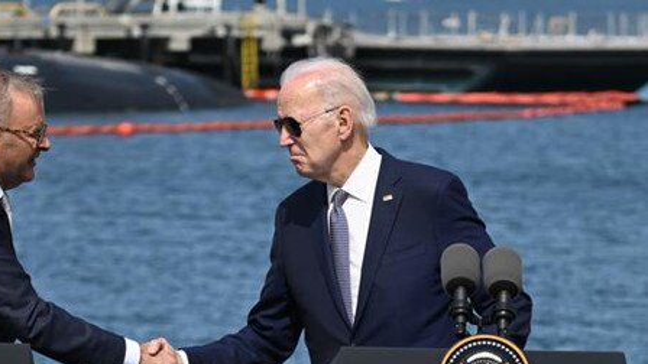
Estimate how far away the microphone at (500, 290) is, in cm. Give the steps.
Edge pixels: (502, 246), (502, 336)
Real size across the view ≈ 23.9 cm
Size in pixels = 336 - 246 = 90 px
Focal length ≈ 4130 px
Distance from the camera = focal length · real size / size in pixels = 4130 · 23.9 / 90 = 1096.7 cm
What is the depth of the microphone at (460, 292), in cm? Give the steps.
Edge pixels: (460, 243), (460, 337)
Real size across the view ≈ 25.5 cm
Size in pixels = 337 - 243 = 94 px
Distance from the camera = focal length · real size / size in pixels = 4130 · 25.5 / 94 = 1120.4 cm
